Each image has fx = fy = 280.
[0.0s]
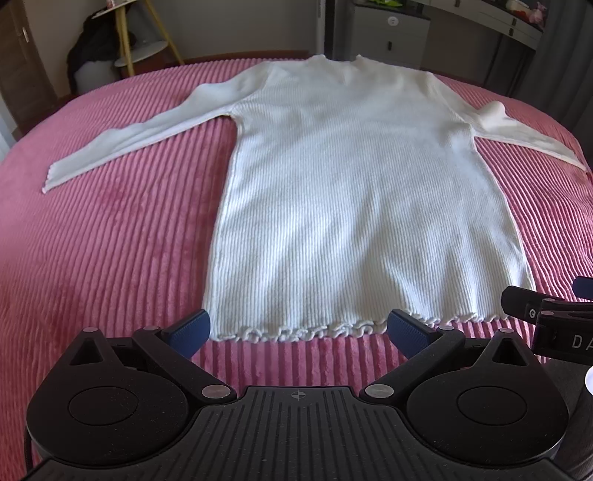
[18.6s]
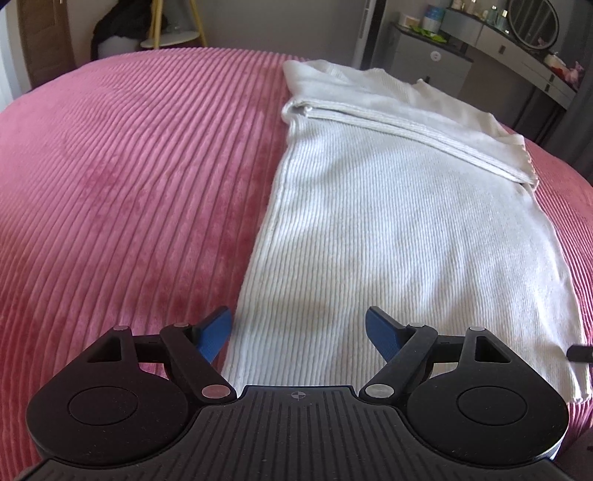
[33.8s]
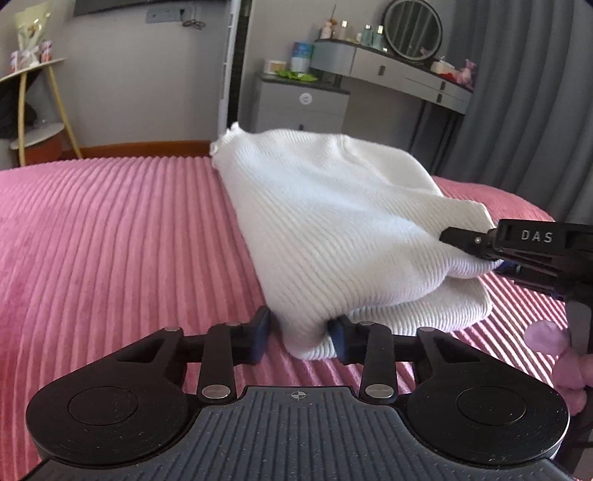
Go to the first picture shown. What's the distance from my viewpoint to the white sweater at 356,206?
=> It's 295 millimetres away.
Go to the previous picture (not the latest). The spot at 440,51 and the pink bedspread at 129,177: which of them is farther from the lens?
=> The spot at 440,51 is deeper.
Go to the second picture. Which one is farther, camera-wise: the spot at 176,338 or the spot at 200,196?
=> The spot at 200,196 is the more distant one.
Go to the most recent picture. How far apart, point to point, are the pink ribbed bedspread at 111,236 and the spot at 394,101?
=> approx 1775 millimetres
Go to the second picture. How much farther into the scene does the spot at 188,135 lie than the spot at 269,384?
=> 118 millimetres more distance.
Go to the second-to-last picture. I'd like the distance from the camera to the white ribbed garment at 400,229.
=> Estimated at 210 millimetres.
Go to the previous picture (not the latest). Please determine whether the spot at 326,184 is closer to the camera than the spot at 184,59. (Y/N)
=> Y
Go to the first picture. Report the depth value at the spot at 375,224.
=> Looks like 285 millimetres.
